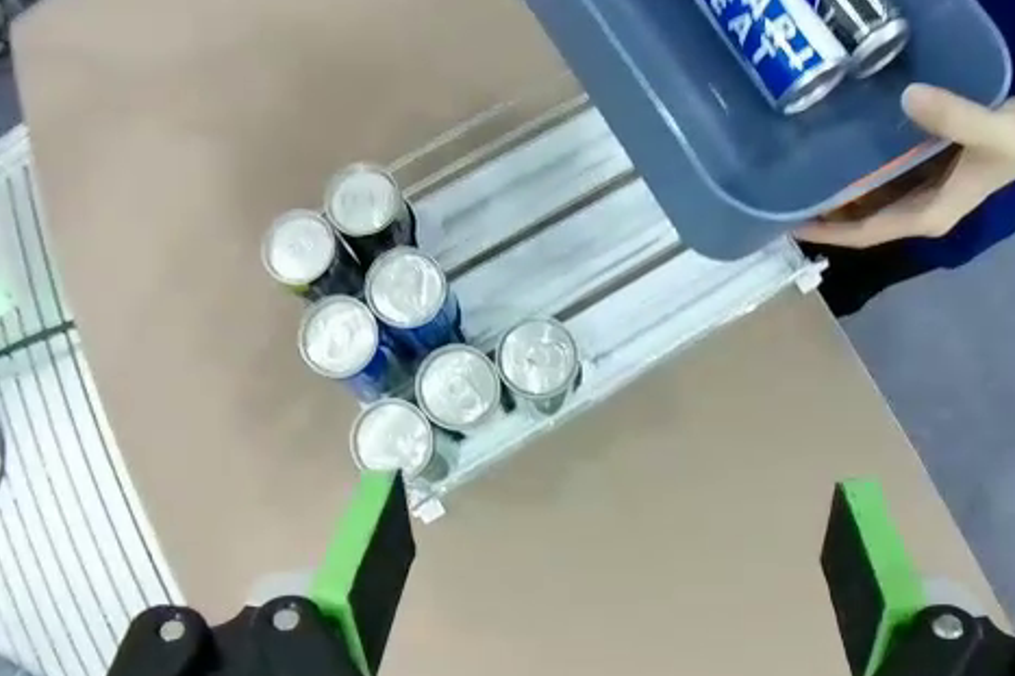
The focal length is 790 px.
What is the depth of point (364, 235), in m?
0.513
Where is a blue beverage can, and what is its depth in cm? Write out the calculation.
Pixel: (409, 290)
Edges: (377, 316), (449, 285)
Size in pixels = √((449 - 377)² + (316 - 285)²) = 78 px
Actual size ≈ 5.0 cm
Depth = focal length · actual size / size in pixels = 790 · 5.0 / 78 = 50.6 cm
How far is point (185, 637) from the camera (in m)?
0.087
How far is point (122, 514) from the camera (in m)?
0.684
